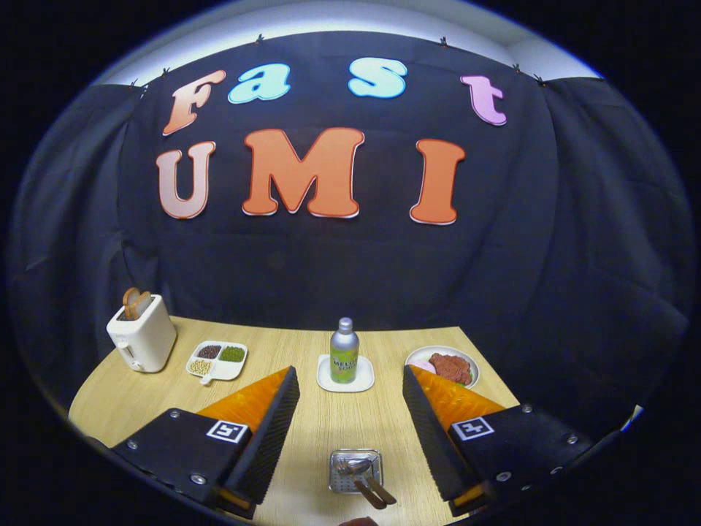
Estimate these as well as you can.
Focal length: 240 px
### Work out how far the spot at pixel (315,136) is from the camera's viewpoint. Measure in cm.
Roughly 60.0 centimeters.

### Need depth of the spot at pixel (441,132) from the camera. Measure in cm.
Roughly 58.7 centimeters.

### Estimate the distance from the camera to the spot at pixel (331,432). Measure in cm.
Roughly 36.1 centimeters.

